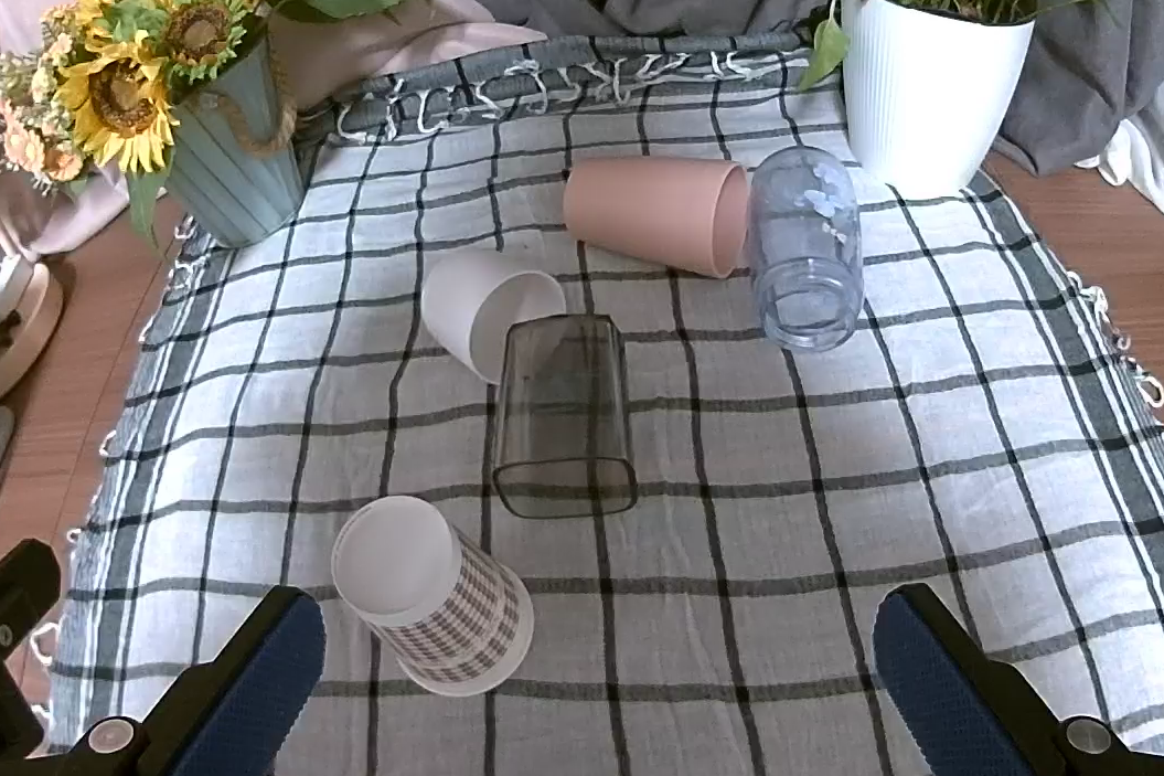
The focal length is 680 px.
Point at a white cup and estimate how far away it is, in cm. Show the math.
Position in the image: (490, 307)
Edges: (442, 346), (523, 260)
Apparent size = √((523 - 442)² + (346 - 260)²) = 118 px
Physical size ≈ 6.6 cm
Distance from the camera = focal length × physical size / apparent size = 680 × 6.6 / 118 = 38.0 cm
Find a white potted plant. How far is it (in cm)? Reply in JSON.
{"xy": [931, 81], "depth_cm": 37.1}
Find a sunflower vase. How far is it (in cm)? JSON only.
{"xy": [225, 158], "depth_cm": 44.6}
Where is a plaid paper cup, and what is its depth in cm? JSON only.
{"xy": [435, 596], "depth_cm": 23.9}
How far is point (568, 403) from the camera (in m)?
0.386
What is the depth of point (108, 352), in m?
0.487
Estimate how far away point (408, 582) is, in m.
0.241
